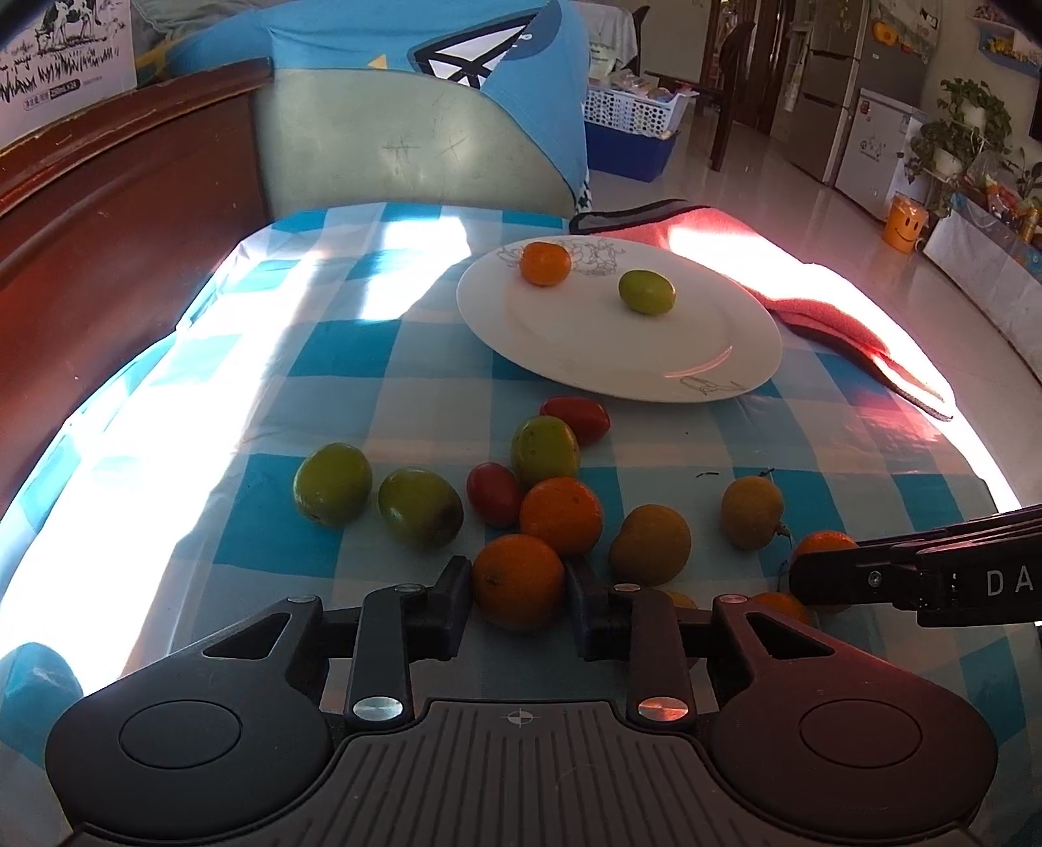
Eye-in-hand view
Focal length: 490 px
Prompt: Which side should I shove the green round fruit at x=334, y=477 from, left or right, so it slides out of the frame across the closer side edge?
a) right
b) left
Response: a

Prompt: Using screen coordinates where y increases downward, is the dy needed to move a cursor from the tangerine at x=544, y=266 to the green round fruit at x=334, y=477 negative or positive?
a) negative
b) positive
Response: b

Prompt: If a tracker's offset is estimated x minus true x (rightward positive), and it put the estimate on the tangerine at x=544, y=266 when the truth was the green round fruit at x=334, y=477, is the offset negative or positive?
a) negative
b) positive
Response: b

